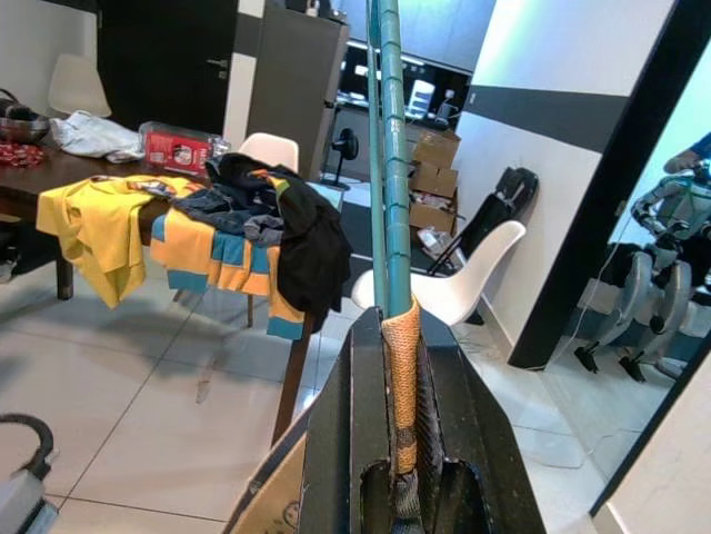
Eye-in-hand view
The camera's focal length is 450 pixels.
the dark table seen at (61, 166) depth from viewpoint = 113.2 cm
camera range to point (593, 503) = 146.2 cm
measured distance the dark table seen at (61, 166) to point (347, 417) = 132.2 cm
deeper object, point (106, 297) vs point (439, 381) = point (106, 297)
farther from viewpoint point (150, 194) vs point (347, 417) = point (150, 194)
